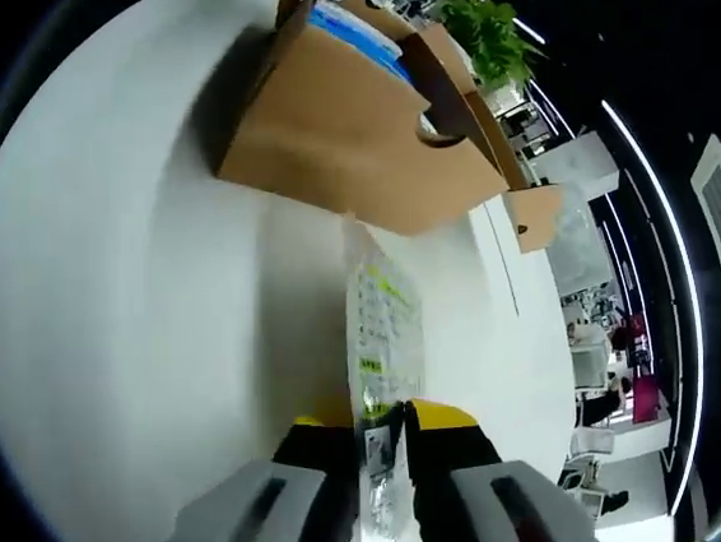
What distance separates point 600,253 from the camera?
73.3cm

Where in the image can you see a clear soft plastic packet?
(381, 325)

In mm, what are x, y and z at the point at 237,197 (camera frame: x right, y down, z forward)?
(-66, -40, 130)

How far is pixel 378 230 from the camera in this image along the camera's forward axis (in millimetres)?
197

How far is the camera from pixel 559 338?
1.892 feet

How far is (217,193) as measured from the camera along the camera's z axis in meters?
0.123

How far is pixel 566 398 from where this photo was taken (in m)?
0.516

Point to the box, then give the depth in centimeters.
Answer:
[330,146], 11.8 centimeters

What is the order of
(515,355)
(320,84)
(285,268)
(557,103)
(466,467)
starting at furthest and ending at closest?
(557,103)
(515,355)
(285,268)
(320,84)
(466,467)

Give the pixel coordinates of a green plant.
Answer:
[483, 26]

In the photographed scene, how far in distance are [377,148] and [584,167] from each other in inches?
224.15

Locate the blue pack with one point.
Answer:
(356,32)

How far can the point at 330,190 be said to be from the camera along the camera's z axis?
152mm

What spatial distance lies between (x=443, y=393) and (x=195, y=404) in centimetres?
17.1

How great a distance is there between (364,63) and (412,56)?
0.260 m

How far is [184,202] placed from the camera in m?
0.109

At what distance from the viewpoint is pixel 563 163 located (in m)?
3.770

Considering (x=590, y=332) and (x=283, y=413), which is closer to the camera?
(x=283, y=413)

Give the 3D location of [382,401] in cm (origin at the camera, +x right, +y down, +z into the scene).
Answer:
(0.8, 4.9, 9.2)

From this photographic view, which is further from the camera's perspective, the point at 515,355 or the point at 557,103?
the point at 557,103

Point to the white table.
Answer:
[114,300]

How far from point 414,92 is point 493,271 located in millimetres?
296
